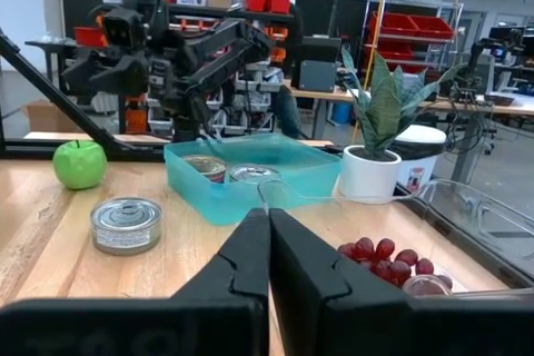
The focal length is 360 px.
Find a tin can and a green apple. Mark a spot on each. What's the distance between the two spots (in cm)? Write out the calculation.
Tin can: at (125, 217), depth ≈ 44.0 cm
Green apple: at (78, 158), depth ≈ 54.6 cm
Offset across the image ≈ 12.6 cm
Depth offset = 54.6 - 44.0 = 10.6 cm
Distance = √(offset across the image² + depth offset²) = √(12.6² + 10.6²) = 16.5 cm
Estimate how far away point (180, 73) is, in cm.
65.3
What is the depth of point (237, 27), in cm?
76.2
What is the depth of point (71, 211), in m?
0.507
